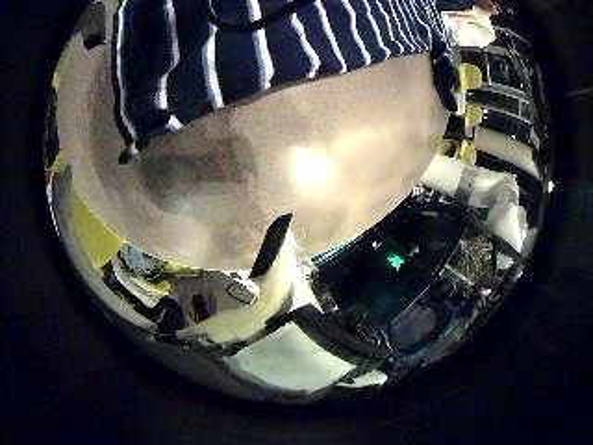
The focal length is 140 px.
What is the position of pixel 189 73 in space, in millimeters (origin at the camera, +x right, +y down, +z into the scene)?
(-54, -38, 53)

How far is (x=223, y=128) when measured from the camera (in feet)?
0.26

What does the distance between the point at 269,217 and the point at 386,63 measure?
178 mm

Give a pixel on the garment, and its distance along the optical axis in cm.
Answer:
(260, 47), 6.1 cm

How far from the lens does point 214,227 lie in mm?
89

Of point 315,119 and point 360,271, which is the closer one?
point 315,119

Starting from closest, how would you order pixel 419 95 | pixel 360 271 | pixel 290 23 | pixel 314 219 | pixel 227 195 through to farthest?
1. pixel 290 23
2. pixel 227 195
3. pixel 314 219
4. pixel 419 95
5. pixel 360 271

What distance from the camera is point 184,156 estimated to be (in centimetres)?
7.2

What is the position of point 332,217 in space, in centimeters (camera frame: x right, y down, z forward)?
(3.4, 6.8, 13.1)

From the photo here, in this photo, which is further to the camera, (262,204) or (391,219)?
(391,219)

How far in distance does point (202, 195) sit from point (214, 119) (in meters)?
0.05

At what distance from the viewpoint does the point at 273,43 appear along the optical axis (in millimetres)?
66

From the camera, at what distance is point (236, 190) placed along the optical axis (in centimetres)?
9.0

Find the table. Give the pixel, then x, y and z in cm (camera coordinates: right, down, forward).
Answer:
[297,177], at (-0.1, 2.0, 10.4)

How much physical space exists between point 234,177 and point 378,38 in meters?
0.17

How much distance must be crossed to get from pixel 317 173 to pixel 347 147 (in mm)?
34

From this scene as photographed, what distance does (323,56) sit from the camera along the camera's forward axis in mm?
83

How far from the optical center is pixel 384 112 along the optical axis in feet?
0.40

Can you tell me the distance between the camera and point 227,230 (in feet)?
0.31
